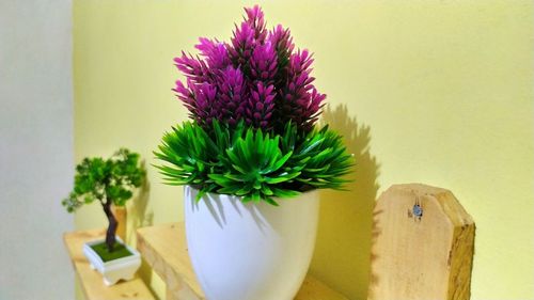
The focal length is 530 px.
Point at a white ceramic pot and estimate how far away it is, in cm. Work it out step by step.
Position in the image: (114, 265)
Edge pixels: (83, 253), (138, 268)
Size in pixels = sqrt((138 - 83)^2 + (268 - 253)^2) = 57 px
Actual size ≈ 7.5 cm
Depth = focal length * actual size / size in pixels = 530 * 7.5 / 57 = 69.7 cm
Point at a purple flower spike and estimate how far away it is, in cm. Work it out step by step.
Position in the image: (251, 79)
Edge pixels: (178, 68), (325, 95)
Size in pixels = sqrt((325 - 178)^2 + (95 - 68)^2) = 149 px
Actual size ≈ 9.4 cm
Depth = focal length * actual size / size in pixels = 530 * 9.4 / 149 = 33.4 cm
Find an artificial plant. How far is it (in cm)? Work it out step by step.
Position in the image: (251, 119)
Edge pixels: (215, 40), (287, 195)
Size in pixels = sqrt((287 - 215)^2 + (195 - 40)^2) = 171 px
Actual size ≈ 10.7 cm
Depth = focal length * actual size / size in pixels = 530 * 10.7 / 171 = 33.2 cm
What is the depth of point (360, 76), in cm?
36.9
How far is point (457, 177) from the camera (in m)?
0.310
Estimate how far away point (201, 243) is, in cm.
33.5
